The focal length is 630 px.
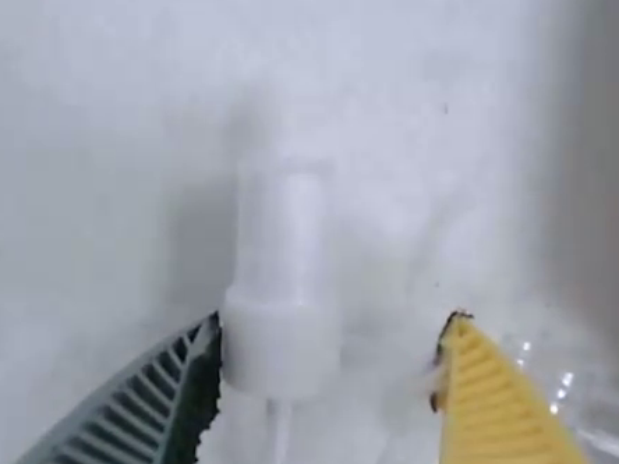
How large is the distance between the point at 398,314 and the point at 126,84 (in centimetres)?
7.7

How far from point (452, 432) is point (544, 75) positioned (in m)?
0.08

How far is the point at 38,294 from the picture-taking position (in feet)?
0.45

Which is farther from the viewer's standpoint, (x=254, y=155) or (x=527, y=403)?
(x=254, y=155)

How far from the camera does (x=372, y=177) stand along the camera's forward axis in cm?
13.8

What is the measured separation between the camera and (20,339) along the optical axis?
5.38 inches

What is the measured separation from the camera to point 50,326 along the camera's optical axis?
5.39 inches

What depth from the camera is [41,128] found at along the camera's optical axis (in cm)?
13.3

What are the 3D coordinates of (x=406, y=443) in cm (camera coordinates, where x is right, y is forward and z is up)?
(2.2, 14.4, -4.8)

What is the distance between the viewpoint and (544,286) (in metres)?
0.14

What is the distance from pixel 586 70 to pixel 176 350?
0.10 meters

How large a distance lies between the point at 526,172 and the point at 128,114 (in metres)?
0.09

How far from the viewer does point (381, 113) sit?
136 millimetres

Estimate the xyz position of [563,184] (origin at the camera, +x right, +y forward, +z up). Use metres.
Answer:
(0.055, 0.140, 0.010)

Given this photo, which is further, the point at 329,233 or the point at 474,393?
the point at 329,233

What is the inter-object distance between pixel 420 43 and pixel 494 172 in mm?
32

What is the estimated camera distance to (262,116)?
135mm

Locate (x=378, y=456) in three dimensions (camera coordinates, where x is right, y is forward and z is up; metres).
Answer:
(0.016, 0.144, -0.051)

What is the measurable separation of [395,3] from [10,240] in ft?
0.32

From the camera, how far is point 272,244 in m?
0.12

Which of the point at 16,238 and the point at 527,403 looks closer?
the point at 527,403
